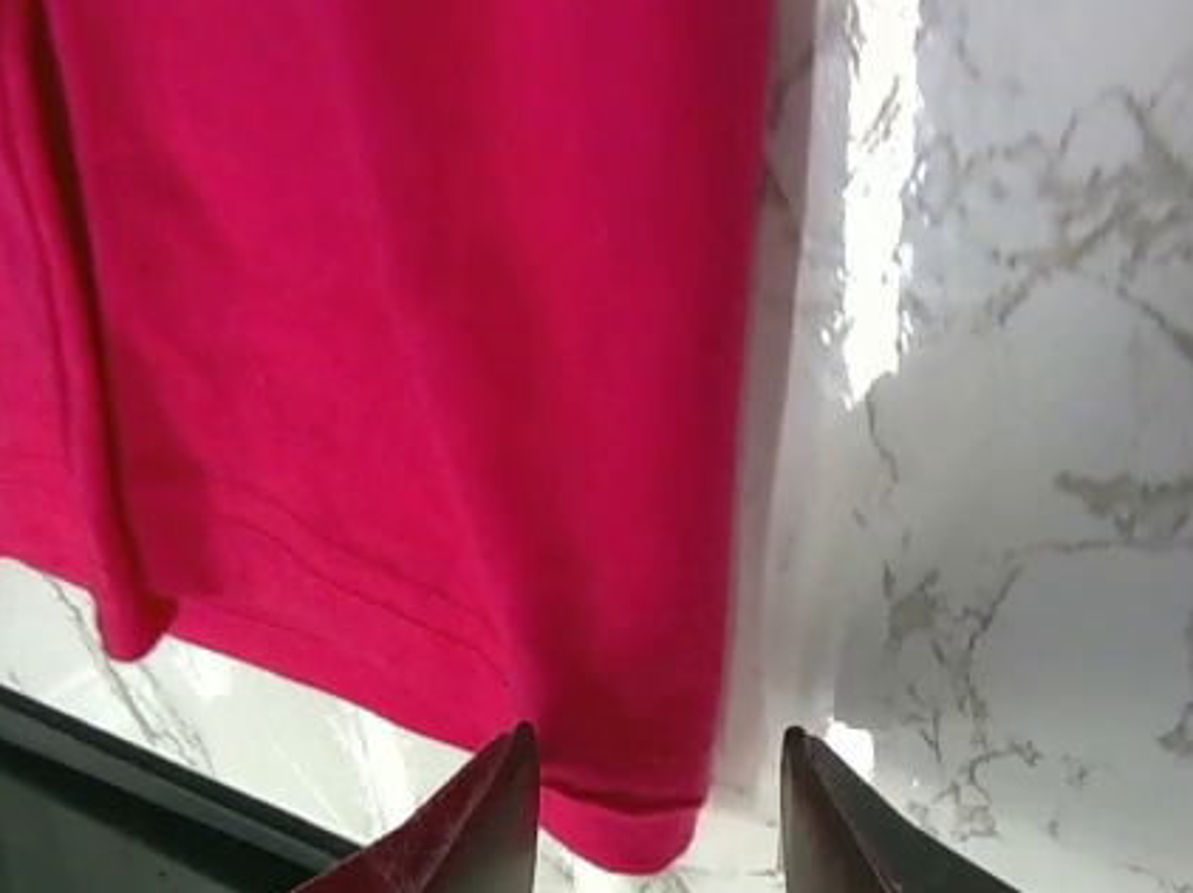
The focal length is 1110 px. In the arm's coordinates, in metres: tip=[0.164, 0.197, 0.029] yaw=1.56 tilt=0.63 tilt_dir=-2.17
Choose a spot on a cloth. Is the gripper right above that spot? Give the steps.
Cloth: pixel (275, 286)
Where the gripper would land: (685, 731)
Error right in the picture ≈ -0.073 m
Error up in the picture ≈ 0.051 m
Picture right, in the arm's axes = (cos(yaw), sin(yaw)) = (cos(1.56), sin(1.56)) = (0.011, 1.000)
Picture up, in the arm's axes = (-sin(yaw), cos(yaw)) = (-1.000, 0.011)
Move = error right × picture right + error up × picture up = -0.073 × (0.011, 1.000) + 0.051 × (-1.000, 0.011) = (-0.052, -0.072) m
Goal = tip + move = (0.164, 0.197) + (-0.052, -0.072) = (0.112, 0.125) m
Distance to move = √((-0.052)² + (-0.072)²) = 0.089 m
Lined up (within 0.02 m)? 0.089 ≥ 0.02, so no
